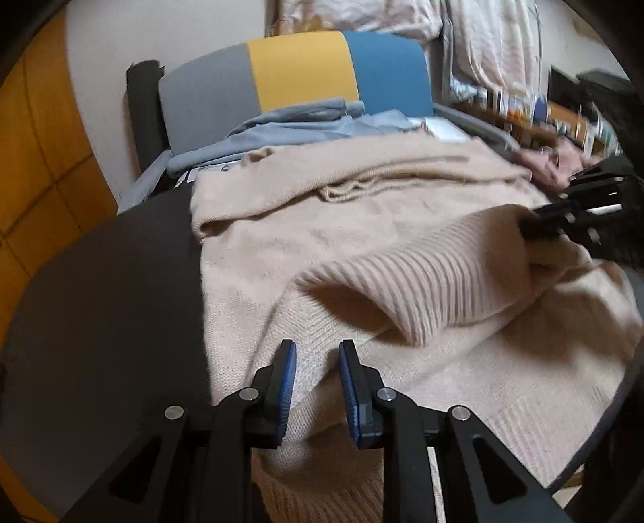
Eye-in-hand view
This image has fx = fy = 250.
<question>How far is point <359, 111> away from point <295, 452> in cm? Tell me briefly.</question>
<answer>Best guess: 97.5 cm.</answer>
<question>Estimate depth: point <359, 111>. Give it in cm. Tell me briefly.</question>
<answer>The camera is 75.0 cm from point <359, 111>.</answer>
<question>Find the depth of point <404, 233>. Give it in cm. Tell me briefly.</question>
<answer>20.6 cm, roughly.</answer>
<question>How long would a straight line from point <377, 407> to point <353, 266> be in cm? Tell me briefly.</question>
<answer>It's about 7.2 cm.</answer>
<question>How far away does point <377, 407> sit from the point where this was shot in cm? Tell me briefly.</question>
<answer>About 7.2 cm from the camera.</answer>
<question>How far does the camera sit from point <457, 308> in cm? Tell me briefly.</question>
<answer>Estimated at 12.5 cm.</answer>
